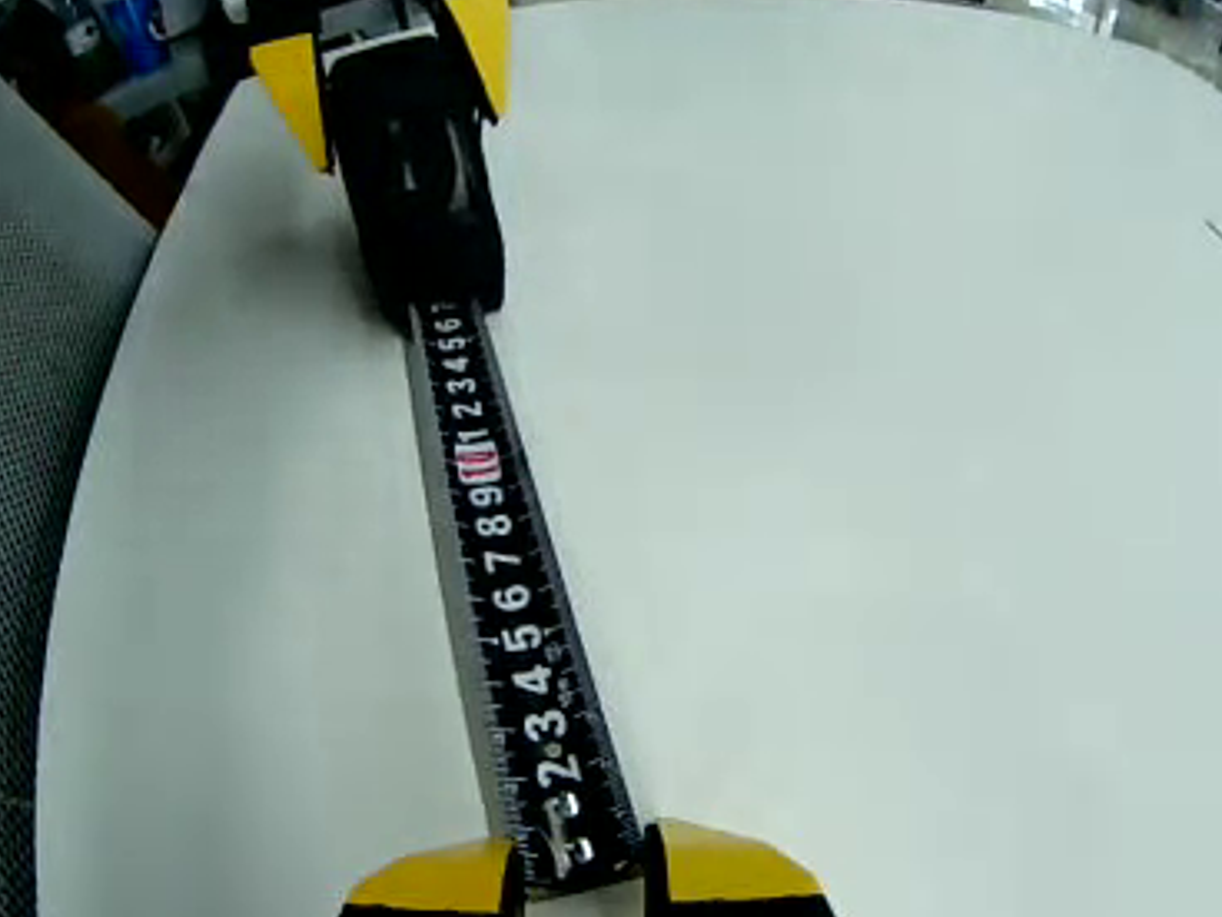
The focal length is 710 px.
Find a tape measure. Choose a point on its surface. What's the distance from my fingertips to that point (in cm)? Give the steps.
Where the fingertips would meet: pixel (586, 829), depth ≈ 12.5 cm
Tape measure: pixel (542, 742), depth ≈ 13.3 cm
Forward = object depth - fingertip depth = 13.3 - 12.5 = 0.8 cm
Right of the fingertips ≈ -0.9 cm
Down from the fingertips ≈ -1.6 cm
Distance = √(forward² + right² + down²) = √(0.8² + (-0.9)² + (-1.6)²) = 2.0 cm
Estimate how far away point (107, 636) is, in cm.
16.5
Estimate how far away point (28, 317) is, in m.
0.225
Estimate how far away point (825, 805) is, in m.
0.129
